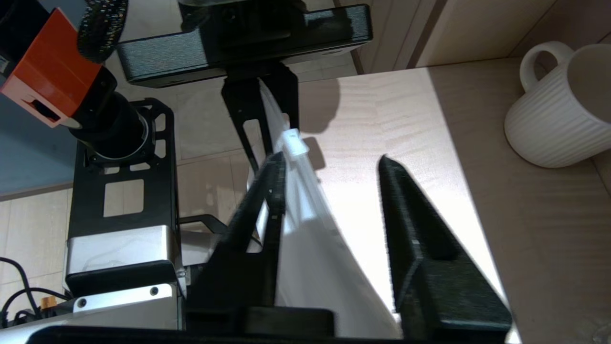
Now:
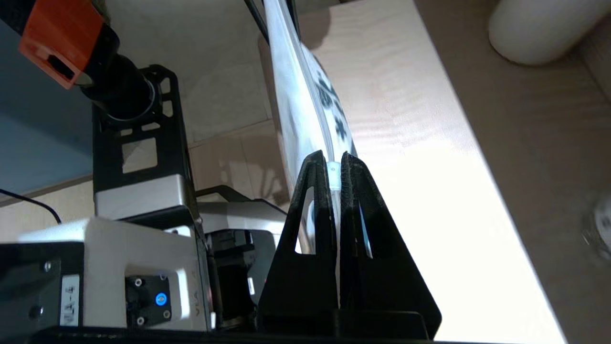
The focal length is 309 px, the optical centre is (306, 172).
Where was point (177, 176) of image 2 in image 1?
[164, 226]
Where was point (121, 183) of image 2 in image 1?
[100, 228]
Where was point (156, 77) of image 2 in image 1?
[151, 113]
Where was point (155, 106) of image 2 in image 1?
[147, 146]
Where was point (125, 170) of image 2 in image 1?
[106, 212]
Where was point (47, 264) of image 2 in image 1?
out of view
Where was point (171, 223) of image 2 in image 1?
[151, 279]
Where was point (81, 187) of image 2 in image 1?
[54, 195]
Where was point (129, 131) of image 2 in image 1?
[116, 169]
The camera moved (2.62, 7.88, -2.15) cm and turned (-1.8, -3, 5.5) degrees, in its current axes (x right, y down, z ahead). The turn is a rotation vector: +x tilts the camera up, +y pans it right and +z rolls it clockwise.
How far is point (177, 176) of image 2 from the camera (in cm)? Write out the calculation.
In image 1: (164, 226)
Lens distortion: small
Without the rotation = (164, 226) rotated by (1.8, 3, -5.5) degrees = (189, 227)
Parallax in y = 227 - 176 = 51 px
Pixels from centre = 227 - 172 = 55 px
Depth = (focal length * move down - pixels from centre * move ahead) / parallax = (309 * 7.88 - 55 * (-2.15)) / 51 = (2434.92 - (-118.25)) / 51 = 2553.17 / 51 = 50.1 cm
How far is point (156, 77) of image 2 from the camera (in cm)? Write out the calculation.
In image 1: (151, 113)
Lens distortion: small
Without the rotation = (151, 113) rotated by (1.8, 3, -5.5) degrees = (165, 119)
Parallax in y = 119 - 77 = 42 px
Pixels from centre = 119 - 172 = -53 px
Depth = (focal length * move down - pixels from centre * move ahead) / parallax = (309 * 7.88 - (-53) * (-2.15)) / 42 = (2434.92 - 113.95) / 42 = 2320.97 / 42 = 55.3 cm
